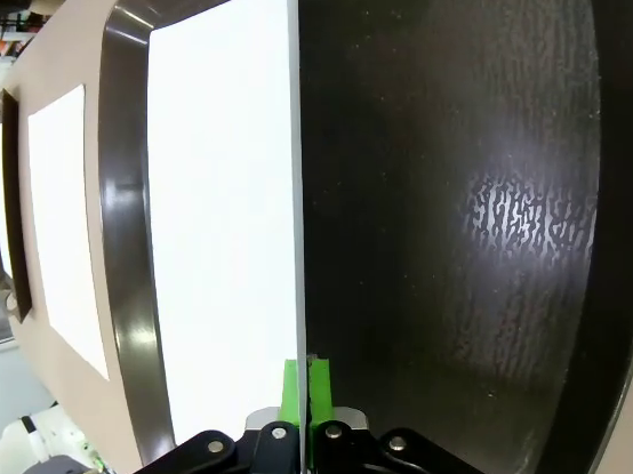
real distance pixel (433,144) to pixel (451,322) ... 2.5 in.
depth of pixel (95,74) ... 11.6 in.
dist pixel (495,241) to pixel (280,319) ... 3.9 in.
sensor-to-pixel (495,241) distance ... 5.0 in.
